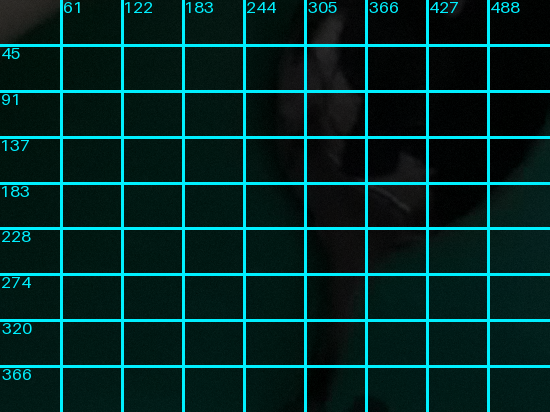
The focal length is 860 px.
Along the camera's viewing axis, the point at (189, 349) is 11.6 cm out.
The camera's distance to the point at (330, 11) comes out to 10.4 cm.
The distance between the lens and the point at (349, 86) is 10.5 cm.
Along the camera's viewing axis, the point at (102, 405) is 11.5 cm out.
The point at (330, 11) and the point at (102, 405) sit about 5.9 cm from each other.
